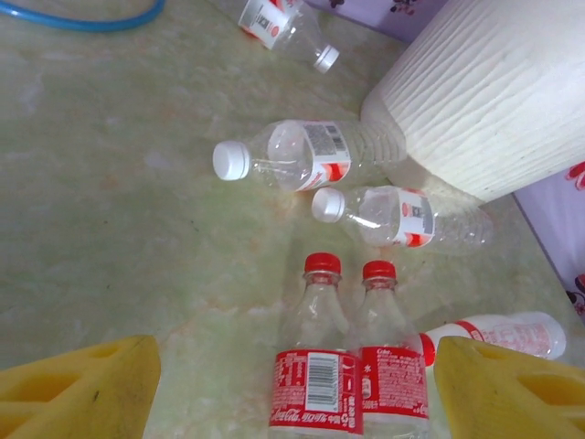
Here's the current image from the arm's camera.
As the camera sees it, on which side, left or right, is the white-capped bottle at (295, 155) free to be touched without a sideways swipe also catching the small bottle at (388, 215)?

Left.

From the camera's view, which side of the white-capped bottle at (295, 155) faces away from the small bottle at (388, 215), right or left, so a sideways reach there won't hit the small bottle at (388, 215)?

Left.

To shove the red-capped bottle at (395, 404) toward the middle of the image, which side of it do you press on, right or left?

Right.

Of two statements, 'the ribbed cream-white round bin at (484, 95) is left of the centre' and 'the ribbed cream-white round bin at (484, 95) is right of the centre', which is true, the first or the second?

The second.

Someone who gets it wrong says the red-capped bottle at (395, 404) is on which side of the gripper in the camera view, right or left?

Left.

